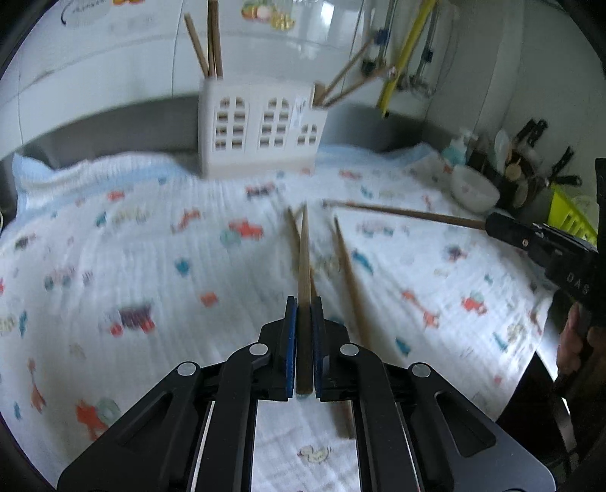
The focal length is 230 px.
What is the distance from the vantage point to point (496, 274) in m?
0.263

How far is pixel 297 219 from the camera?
0.858 feet

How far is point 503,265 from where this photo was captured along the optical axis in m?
0.286

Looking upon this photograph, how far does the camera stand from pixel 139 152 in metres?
0.278

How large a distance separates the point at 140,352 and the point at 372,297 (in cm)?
19.6

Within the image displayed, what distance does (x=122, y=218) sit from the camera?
0.210 meters

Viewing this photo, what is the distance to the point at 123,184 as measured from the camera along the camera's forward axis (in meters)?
0.255

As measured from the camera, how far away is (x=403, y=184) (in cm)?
40.8

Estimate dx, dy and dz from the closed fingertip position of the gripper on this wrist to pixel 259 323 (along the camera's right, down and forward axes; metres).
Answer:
(-0.033, 0.023, 0.034)

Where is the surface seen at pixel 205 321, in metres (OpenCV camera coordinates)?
(-0.074, 0.057, 0.155)

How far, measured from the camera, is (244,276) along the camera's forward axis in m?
0.193

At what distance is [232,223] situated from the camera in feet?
0.785

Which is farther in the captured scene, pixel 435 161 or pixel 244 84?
pixel 435 161

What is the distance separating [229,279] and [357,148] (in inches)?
17.36

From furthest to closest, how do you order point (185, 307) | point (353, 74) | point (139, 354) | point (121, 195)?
point (353, 74)
point (121, 195)
point (185, 307)
point (139, 354)

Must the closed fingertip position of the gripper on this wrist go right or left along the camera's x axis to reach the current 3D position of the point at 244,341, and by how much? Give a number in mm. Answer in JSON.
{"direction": "left", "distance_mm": 43}

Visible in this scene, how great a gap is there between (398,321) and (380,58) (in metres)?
0.480

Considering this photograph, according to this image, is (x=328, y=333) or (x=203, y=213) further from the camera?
(x=203, y=213)

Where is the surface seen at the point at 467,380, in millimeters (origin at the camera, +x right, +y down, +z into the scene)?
(145, 121, 144)

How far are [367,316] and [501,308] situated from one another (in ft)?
0.675

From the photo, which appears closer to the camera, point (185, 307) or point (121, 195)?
point (185, 307)

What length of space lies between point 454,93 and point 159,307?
75.6 cm

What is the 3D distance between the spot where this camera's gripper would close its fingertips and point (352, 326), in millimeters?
66

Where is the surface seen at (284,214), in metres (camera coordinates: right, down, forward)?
(-0.024, -0.035, 0.266)

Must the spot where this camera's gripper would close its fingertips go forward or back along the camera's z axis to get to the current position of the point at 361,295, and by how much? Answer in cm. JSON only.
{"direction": "forward", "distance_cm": 6.8}

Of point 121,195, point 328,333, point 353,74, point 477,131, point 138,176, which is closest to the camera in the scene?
point 328,333

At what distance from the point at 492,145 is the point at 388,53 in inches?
13.54
